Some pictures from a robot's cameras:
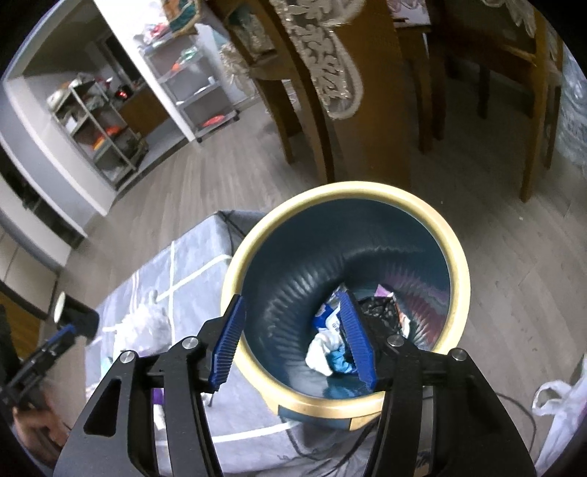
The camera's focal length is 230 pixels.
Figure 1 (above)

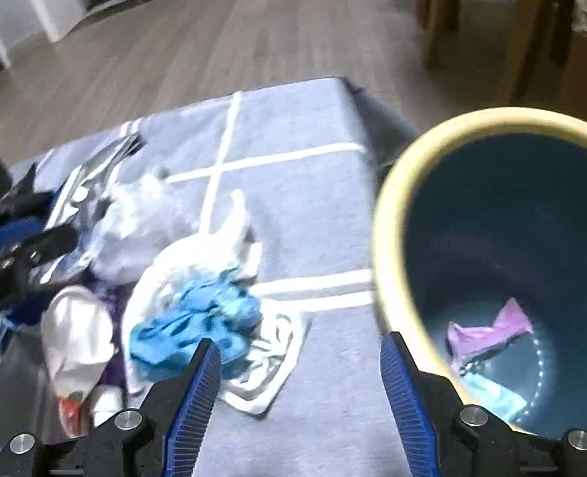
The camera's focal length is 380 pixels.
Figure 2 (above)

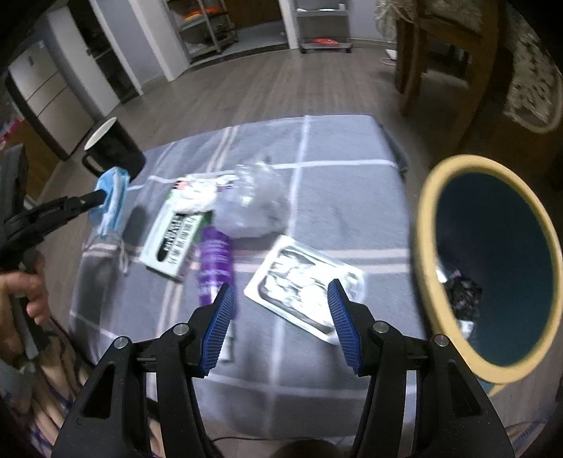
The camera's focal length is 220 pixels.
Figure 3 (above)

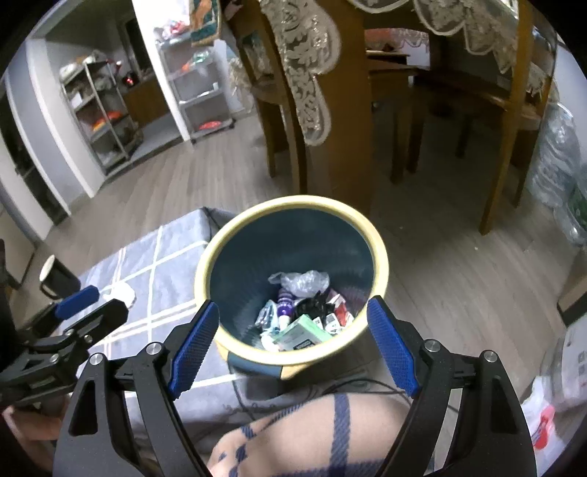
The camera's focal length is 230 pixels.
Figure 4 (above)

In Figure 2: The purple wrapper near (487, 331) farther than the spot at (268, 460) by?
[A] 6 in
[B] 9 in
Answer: [B]
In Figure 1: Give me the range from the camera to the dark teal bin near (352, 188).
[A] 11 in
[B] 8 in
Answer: [A]
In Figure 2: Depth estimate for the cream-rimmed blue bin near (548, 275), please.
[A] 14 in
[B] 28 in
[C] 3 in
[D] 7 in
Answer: [A]
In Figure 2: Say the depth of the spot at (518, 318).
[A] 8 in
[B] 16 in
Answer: [B]
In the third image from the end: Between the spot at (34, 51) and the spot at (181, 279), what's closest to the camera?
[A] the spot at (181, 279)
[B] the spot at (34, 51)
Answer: [A]
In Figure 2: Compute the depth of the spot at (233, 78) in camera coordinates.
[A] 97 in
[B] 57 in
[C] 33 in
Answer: [C]
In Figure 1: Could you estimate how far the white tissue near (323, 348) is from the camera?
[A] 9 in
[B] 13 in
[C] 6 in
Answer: [B]
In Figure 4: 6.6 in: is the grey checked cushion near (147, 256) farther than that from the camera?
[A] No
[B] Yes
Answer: [B]
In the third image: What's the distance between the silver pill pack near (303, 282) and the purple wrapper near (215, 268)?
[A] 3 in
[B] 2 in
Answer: [A]
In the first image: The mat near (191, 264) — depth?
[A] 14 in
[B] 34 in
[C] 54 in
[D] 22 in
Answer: [A]
